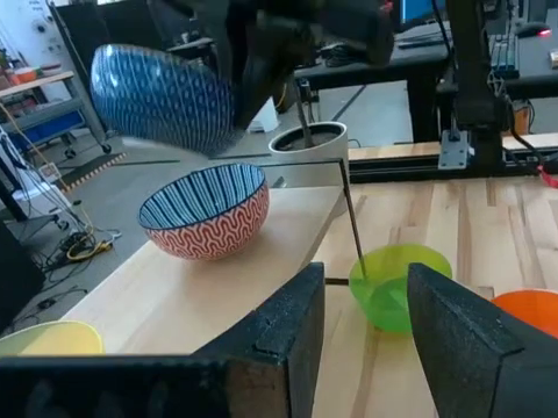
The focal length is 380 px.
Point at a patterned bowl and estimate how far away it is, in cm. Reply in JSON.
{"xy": [214, 231], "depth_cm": 30.4}
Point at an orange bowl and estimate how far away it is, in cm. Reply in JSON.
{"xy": [546, 309], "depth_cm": 36.7}
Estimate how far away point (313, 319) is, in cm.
7.9
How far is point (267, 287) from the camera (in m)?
0.302
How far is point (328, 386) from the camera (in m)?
0.380
